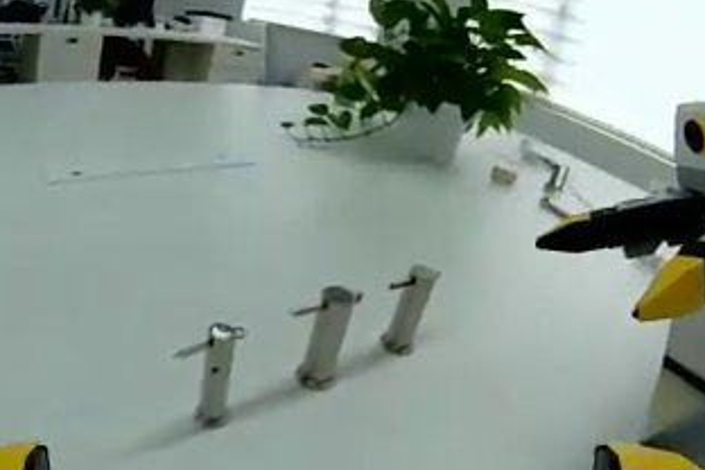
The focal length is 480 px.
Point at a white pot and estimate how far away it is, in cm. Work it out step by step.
Position in the image: (421, 134)
Edge pixels: (394, 123), (458, 138)
Apparent size = sqrt((458 - 394)**2 + (138 - 123)**2) = 66 px
True size ~ 13.3 cm
Depth = focal length * true size / apparent size = 480 * 13.3 / 66 = 96.7 cm
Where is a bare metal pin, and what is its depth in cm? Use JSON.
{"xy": [421, 281], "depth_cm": 32.2}
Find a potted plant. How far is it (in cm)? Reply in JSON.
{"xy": [441, 75], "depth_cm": 82.8}
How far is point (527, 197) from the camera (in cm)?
89.6
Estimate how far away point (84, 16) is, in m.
2.868
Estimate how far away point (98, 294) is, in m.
0.321
